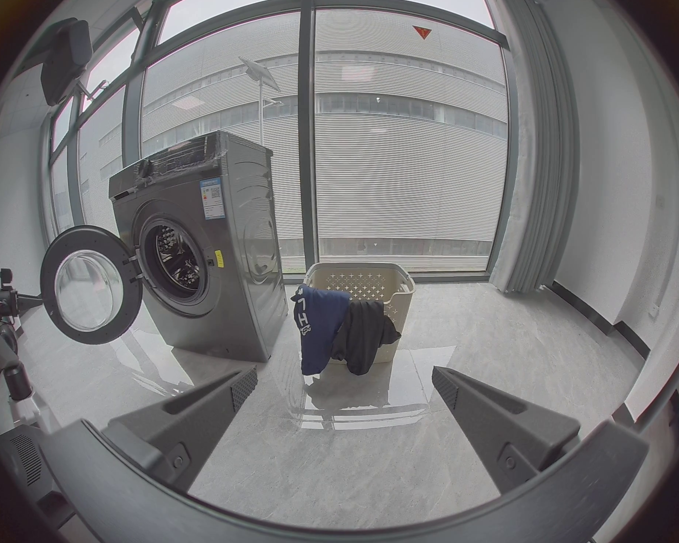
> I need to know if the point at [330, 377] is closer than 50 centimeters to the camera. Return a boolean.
False
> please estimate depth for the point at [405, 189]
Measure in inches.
46.2
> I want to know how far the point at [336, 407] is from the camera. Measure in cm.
56.9
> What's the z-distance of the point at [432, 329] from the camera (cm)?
90.9
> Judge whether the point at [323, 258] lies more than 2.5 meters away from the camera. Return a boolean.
False
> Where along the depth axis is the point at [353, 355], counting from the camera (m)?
0.608
